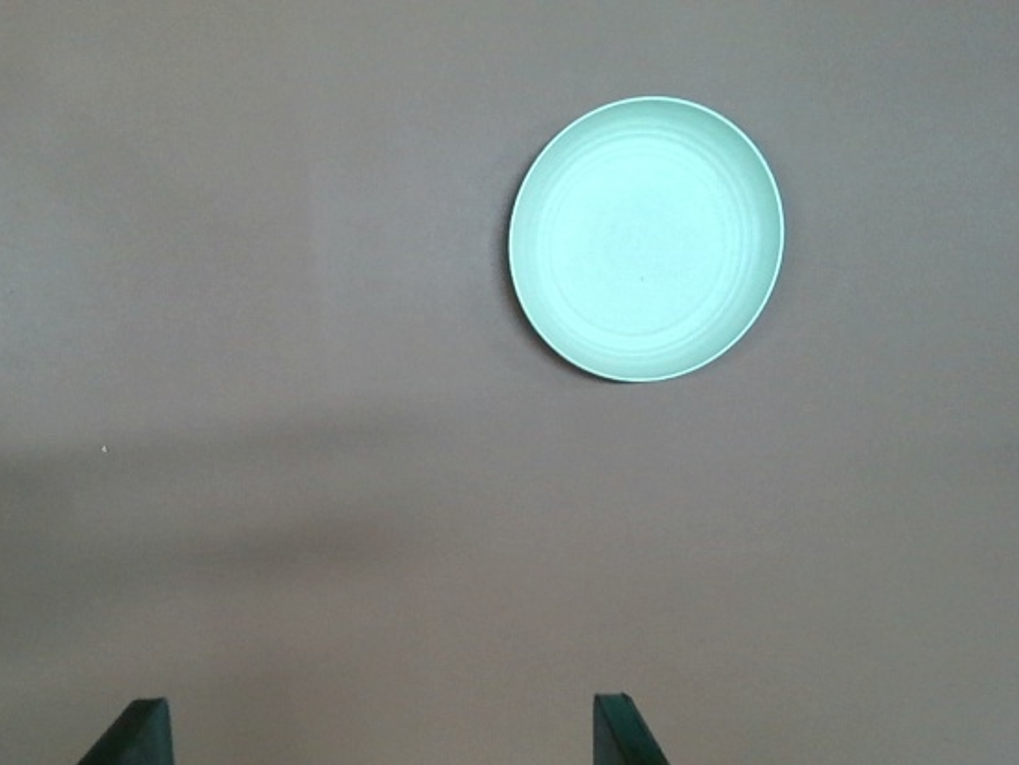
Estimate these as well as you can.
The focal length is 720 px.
To pick up the green plate at (x=645, y=230), how wide is it across?
1: 4.4 inches
2: 17.8 inches
3: 8.9 inches
=> 3
distance from camera to the green plate at (x=645, y=230)?
1: 10.0 inches
2: 36.3 inches
3: 15.4 inches
4: 23.6 inches
=> 4
